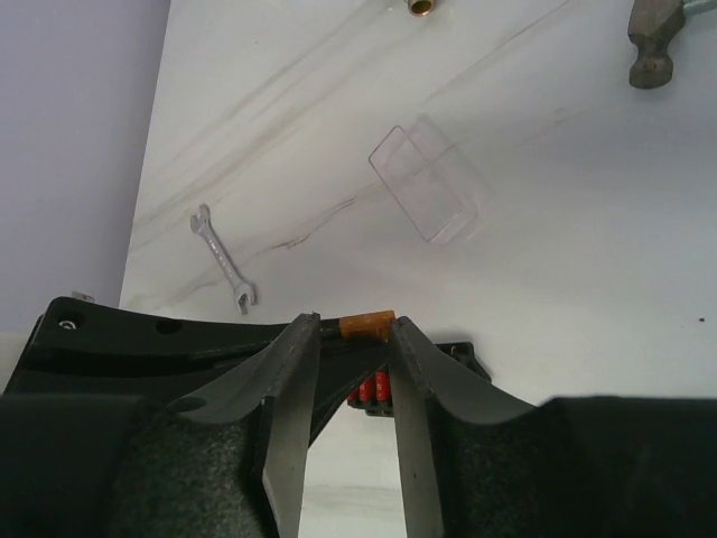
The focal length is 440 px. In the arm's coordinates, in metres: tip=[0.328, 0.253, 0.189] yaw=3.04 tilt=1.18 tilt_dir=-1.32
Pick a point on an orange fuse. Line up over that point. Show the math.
Orange fuse: at (368, 325)
Spot straight below the gripper: (354, 325)
Error right in the picture ≈ 0.005 m
Error up in the picture ≈ 0.000 m
Picture right, in the arm's axes = (cos(yaw), sin(yaw)) = (cos(3.04), sin(3.04)) = (-0.995, 0.101)
Picture up, in the arm's axes = (-sin(yaw), cos(yaw)) = (-0.101, -0.995)
Move = error right × picture right + error up × picture up = 0.005 × (-0.995, 0.101) + 0.000 × (-0.101, -0.995) = (-0.005, 0.001) m
Goal = tip + move = (0.328, 0.253) + (-0.005, 0.001) = (0.323, 0.254) m
Length of the move = √((-0.005)² + 0.001²) = 0.005 m
Lined up already (within 0.02 m)? 0.005 < 0.02, so yes
